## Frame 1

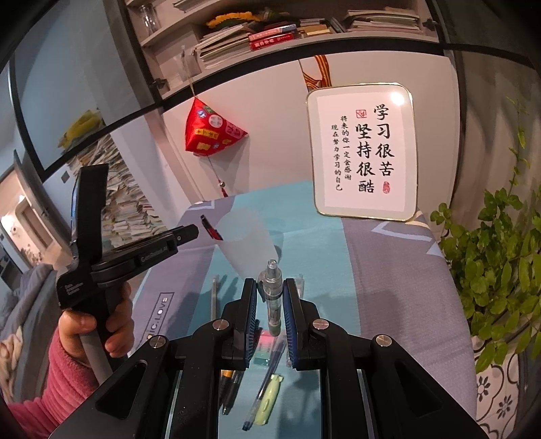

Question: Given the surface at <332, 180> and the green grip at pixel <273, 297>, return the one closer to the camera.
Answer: green grip at pixel <273, 297>

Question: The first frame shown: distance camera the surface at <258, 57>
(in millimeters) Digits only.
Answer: 464

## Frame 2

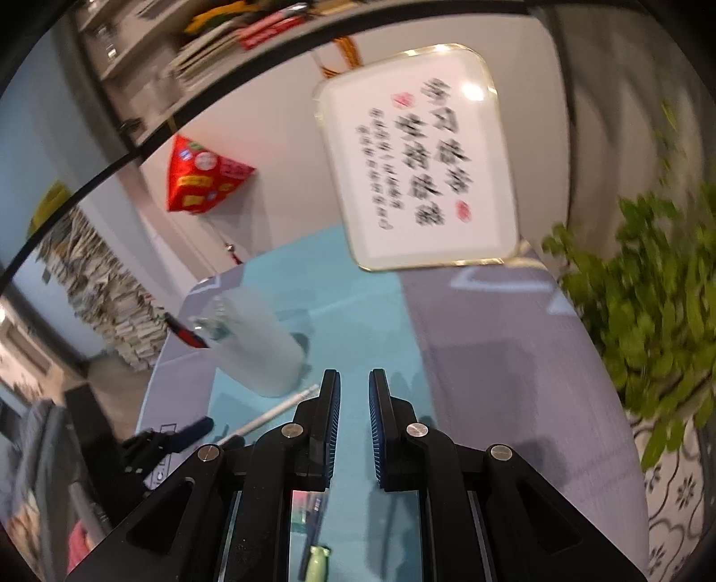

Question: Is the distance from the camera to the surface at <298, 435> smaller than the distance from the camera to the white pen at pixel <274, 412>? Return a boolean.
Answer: true

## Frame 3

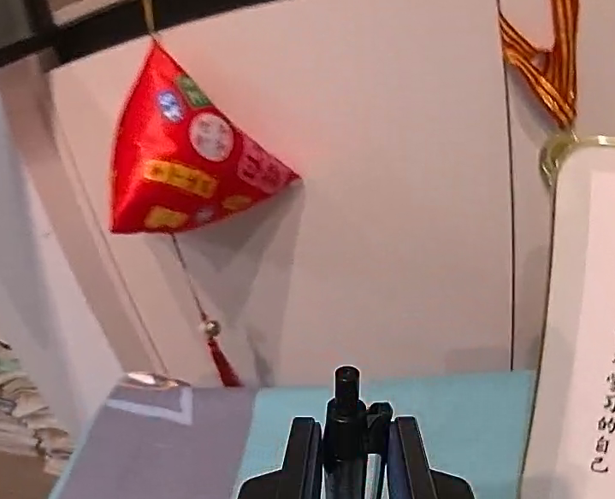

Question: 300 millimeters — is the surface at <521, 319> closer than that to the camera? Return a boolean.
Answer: false

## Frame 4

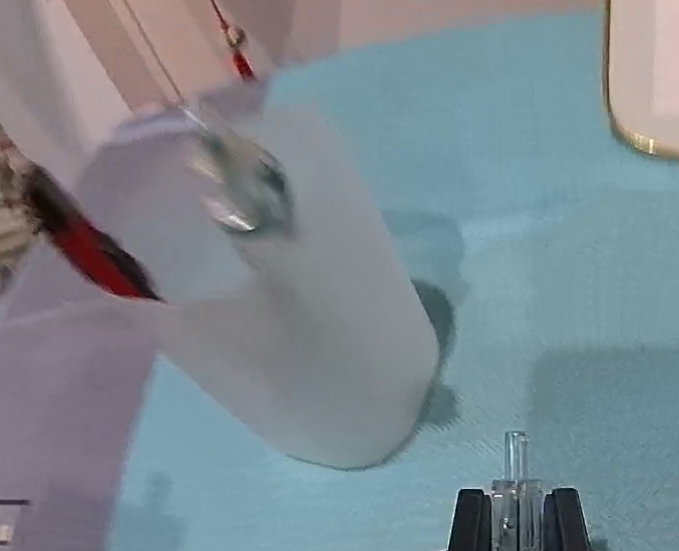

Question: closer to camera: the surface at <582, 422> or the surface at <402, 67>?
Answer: surface at <582, 422>

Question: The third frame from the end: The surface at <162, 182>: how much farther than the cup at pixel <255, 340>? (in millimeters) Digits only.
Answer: 311

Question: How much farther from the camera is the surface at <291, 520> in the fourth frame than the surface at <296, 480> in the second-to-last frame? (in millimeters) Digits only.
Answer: 105

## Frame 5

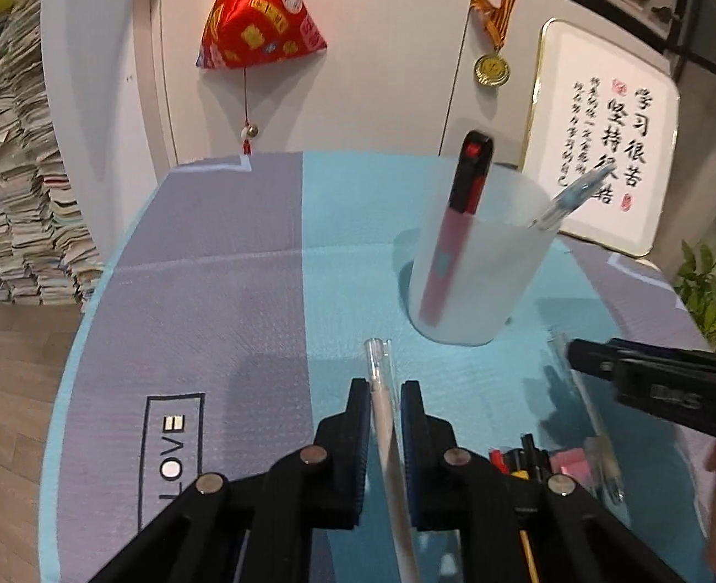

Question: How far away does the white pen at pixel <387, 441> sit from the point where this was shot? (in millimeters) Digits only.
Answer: 112

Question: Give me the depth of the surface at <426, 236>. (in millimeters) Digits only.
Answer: 175

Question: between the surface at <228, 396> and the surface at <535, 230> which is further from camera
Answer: surface at <228, 396>

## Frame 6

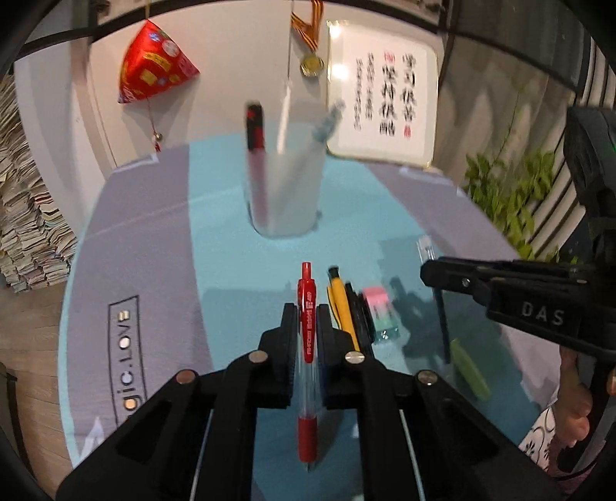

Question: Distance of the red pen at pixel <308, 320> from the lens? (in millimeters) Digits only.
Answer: 117

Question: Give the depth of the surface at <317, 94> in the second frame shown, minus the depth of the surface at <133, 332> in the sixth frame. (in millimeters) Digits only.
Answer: 95

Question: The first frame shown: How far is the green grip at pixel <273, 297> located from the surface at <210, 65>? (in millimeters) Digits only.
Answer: 753

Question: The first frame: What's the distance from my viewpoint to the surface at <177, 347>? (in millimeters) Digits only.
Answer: 68

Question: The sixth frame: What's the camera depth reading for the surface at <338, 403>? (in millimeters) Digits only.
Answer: 68

